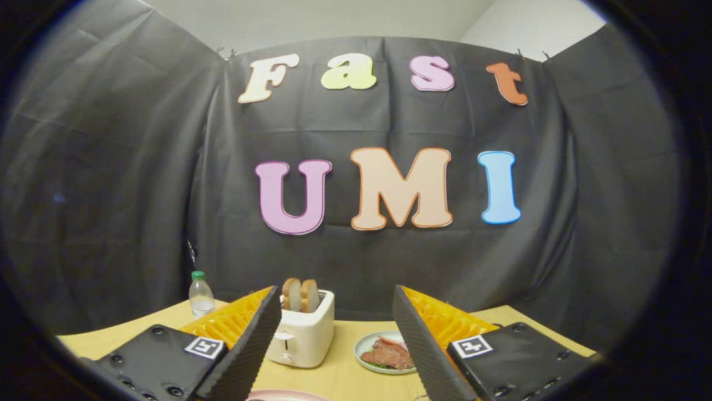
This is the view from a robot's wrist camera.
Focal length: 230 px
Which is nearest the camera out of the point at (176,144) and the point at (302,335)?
The point at (302,335).
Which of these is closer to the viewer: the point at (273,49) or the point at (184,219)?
The point at (184,219).
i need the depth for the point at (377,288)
About 72.7 centimeters.
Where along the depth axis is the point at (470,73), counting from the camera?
About 79.6 centimeters.
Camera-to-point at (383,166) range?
About 76.8 centimeters.
